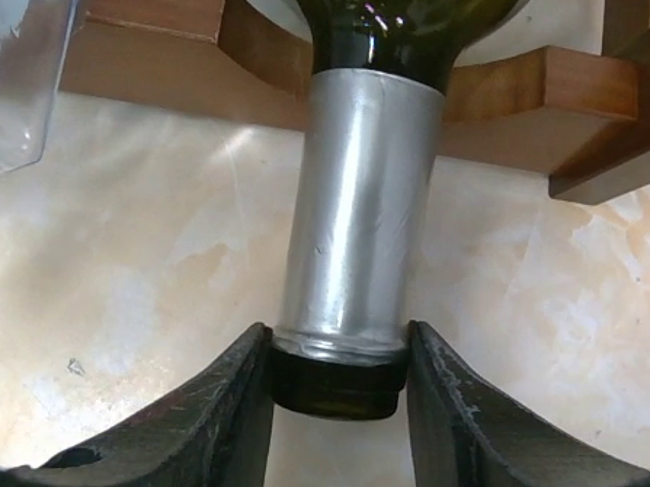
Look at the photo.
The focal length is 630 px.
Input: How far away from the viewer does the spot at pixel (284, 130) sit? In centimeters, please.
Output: 17.0cm from the camera.
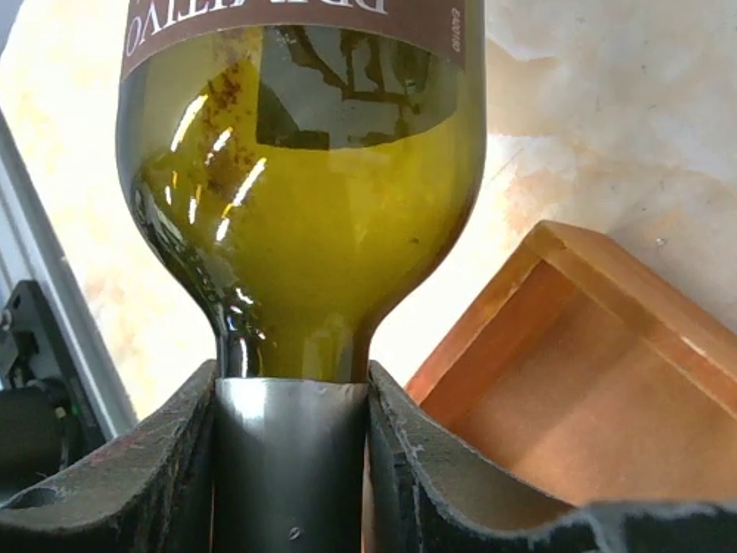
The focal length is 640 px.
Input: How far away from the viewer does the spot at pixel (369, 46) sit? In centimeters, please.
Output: 10.7cm from the camera.
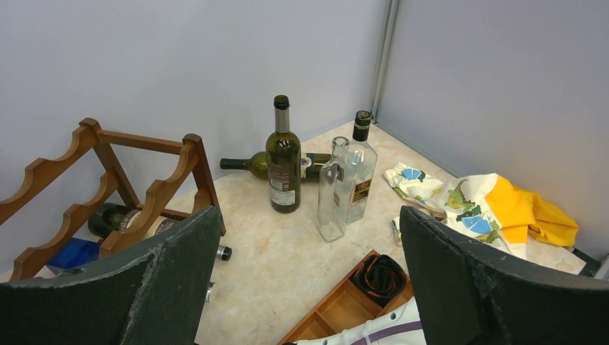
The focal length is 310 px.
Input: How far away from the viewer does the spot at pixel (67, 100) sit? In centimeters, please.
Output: 54.6cm from the camera.
